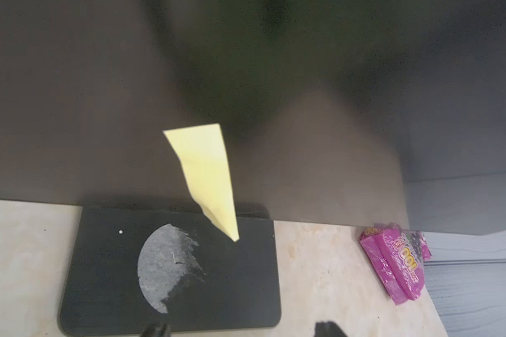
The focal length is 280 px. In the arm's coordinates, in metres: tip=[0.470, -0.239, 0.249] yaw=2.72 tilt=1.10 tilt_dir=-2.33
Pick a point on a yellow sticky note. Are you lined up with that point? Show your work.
Yellow sticky note: at (215, 189)
Spot straight below the gripper: (103, 335)
Gap right in the picture ≈ -0.004 m
Gap up in the picture ≈ 0.050 m
Picture right, in the arm's axes = (cos(yaw), sin(yaw)) = (cos(2.72), sin(2.72)) = (-0.912, 0.409)
Picture up, in the arm's axes = (-sin(yaw), cos(yaw)) = (-0.409, -0.912)
Move = gap right * picture right + gap up * picture up = -0.004 * (-0.912, 0.409) + 0.050 * (-0.409, -0.912) = (-0.017, -0.047) m
Goal = tip + move = (0.470, -0.239) + (-0.017, -0.047) = (0.453, -0.286) m
Distance to move = sqrt((-0.017)^2 + (-0.047)^2) = 0.050 m
Lined up (within 0.02 m)? 0.050 >= 0.02, so no
